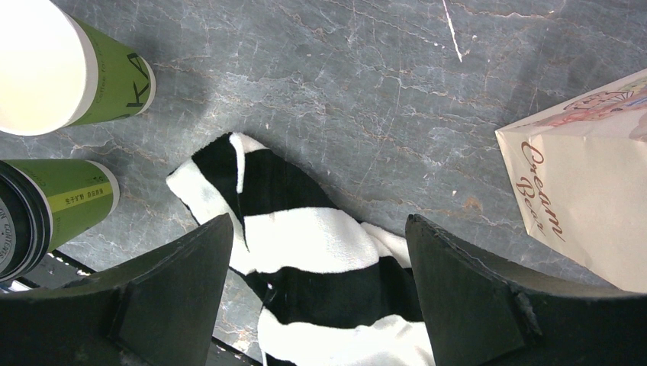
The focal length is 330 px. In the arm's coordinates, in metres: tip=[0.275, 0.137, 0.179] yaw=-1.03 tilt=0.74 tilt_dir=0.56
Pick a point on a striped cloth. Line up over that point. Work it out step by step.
Striped cloth: at (322, 264)
Going straight down, the gripper lands at: (322, 174)
Gap right in the picture ≈ 0.000 m
Gap up in the picture ≈ -0.072 m
Picture right, in the arm's axes = (cos(yaw), sin(yaw)) = (cos(-1.03), sin(-1.03)) = (0.515, -0.857)
Picture up, in the arm's axes = (-sin(yaw), cos(yaw)) = (0.857, 0.515)
Move = gap right × picture right + gap up × picture up = 0.000 × (0.515, -0.857) + (-0.072) × (0.857, 0.515) = (-0.062, -0.037) m
New position = tip + move = (0.275, 0.137) + (-0.062, -0.037) = (0.213, 0.100) m
Length of the move = √((-0.062)² + (-0.037)²) = 0.072 m
Lined up before the move (within 0.02 m)? 0.072 ≥ 0.02, so no
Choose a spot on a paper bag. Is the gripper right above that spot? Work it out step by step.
Paper bag: at (574, 149)
Going straight down, the gripper lands at: (322, 174)
Gap right in the picture ≈ 0.164 m
Gap up in the picture ≈ 0.030 m
Picture right, in the arm's axes = (cos(yaw), sin(yaw)) = (cos(-1.03), sin(-1.03)) = (0.515, -0.857)
Picture up, in the arm's axes = (-sin(yaw), cos(yaw)) = (0.857, 0.515)
Move = gap right × picture right + gap up × picture up = 0.164 × (0.515, -0.857) + 0.030 × (0.857, 0.515) = (0.110, -0.125) m
New position = tip + move = (0.275, 0.137) + (0.110, -0.125) = (0.385, 0.012) m
Length of the move = √(0.110² + (-0.125)²) = 0.167 m
Lined up (within 0.02 m)? 0.167 ≥ 0.02, so no
